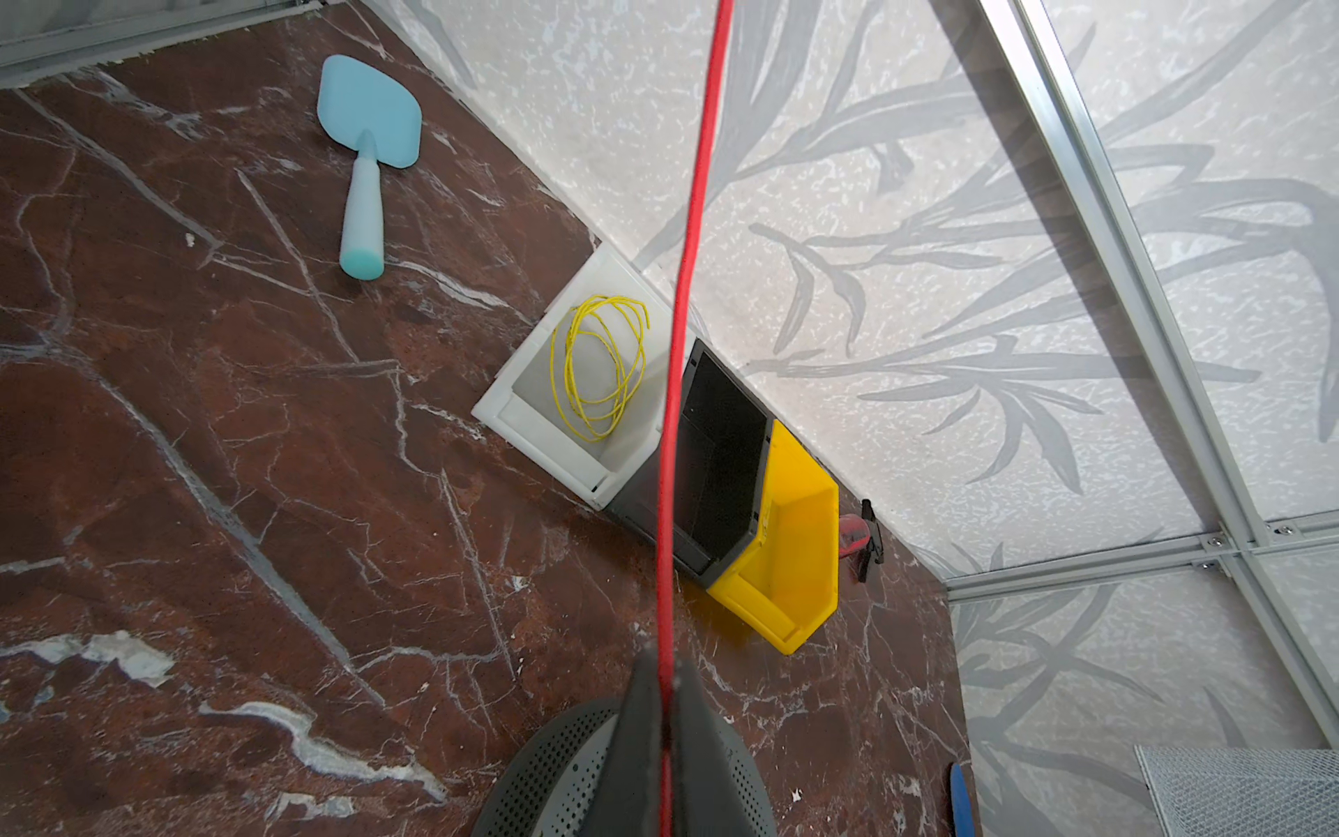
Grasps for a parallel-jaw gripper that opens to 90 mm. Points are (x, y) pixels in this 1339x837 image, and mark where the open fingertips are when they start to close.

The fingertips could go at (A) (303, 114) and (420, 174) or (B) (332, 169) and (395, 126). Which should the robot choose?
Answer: A

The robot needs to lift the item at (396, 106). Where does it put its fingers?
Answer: [[335, 164], [391, 186]]

